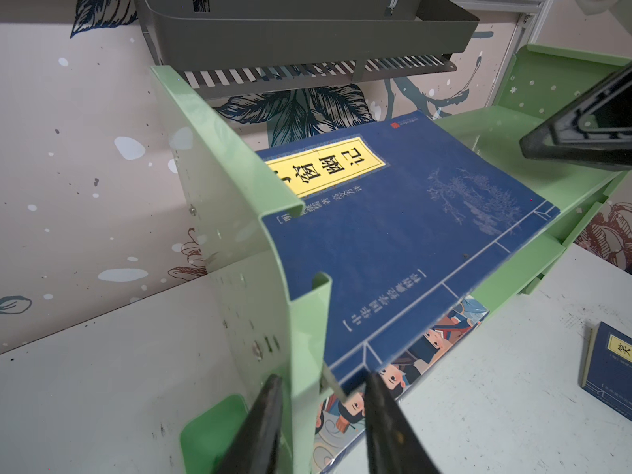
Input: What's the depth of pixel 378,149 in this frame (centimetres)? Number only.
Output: 18.9
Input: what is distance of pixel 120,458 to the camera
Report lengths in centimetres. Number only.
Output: 32.1
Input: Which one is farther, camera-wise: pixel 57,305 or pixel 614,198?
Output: pixel 614,198
